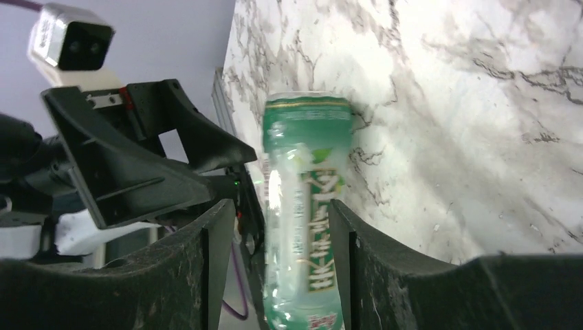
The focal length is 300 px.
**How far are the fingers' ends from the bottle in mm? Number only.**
68

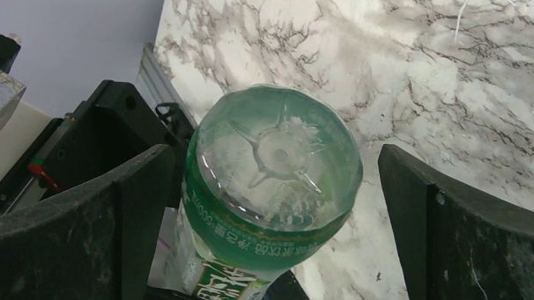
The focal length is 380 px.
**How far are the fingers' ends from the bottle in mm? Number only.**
25

